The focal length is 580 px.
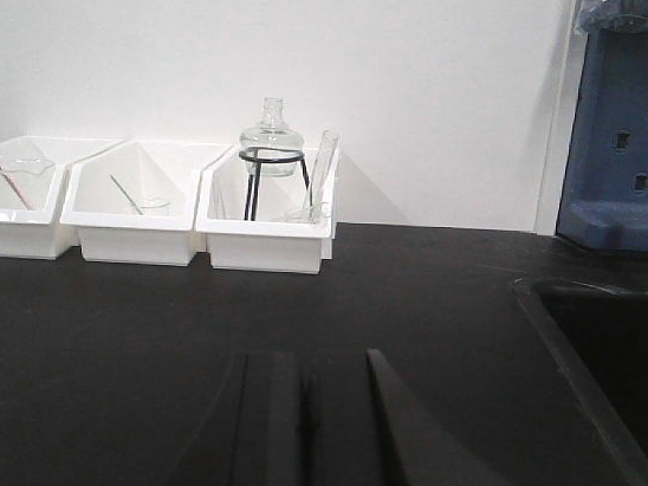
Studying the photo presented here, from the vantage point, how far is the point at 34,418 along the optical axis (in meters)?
0.42

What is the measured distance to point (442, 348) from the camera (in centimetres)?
56.0

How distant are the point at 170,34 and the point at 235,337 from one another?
0.49 m

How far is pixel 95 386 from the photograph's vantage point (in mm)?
453

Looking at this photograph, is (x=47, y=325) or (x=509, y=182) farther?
(x=509, y=182)

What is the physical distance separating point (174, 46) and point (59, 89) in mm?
184

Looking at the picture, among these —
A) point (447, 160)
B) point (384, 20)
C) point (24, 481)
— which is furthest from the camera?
point (447, 160)

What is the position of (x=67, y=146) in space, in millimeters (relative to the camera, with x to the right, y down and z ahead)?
(-375, -142, 848)

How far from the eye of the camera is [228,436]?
8.7 centimetres

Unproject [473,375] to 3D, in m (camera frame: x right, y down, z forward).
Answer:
(0.130, 0.115, 0.516)

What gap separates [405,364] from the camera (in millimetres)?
524

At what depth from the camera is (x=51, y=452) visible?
15.21 inches

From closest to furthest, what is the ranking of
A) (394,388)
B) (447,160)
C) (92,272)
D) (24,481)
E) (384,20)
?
(394,388)
(24,481)
(92,272)
(384,20)
(447,160)

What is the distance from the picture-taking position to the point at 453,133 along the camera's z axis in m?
0.86

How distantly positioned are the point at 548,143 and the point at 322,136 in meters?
0.33

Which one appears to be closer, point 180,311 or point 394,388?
point 394,388

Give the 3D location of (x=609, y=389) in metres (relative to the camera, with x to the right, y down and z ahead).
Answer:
(0.246, 0.127, 0.518)

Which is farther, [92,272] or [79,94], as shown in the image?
[79,94]

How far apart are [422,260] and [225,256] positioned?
0.26 m

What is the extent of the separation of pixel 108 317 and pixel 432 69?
0.55 meters

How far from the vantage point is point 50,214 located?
676 mm

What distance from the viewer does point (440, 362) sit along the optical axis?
1.751 feet

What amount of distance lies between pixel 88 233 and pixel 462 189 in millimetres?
540
